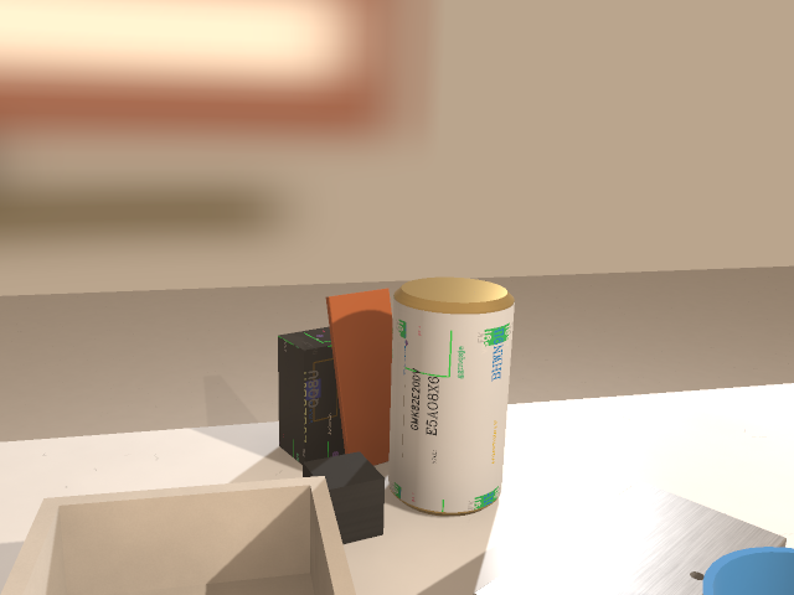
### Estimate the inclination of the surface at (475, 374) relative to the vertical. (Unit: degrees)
0

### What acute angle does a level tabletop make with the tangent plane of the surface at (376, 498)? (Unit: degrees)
90

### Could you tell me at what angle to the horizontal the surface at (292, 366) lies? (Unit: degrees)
90

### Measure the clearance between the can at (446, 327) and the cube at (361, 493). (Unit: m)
0.02

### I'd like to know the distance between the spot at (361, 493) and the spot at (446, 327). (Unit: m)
0.09

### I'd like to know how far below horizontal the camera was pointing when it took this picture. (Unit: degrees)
15

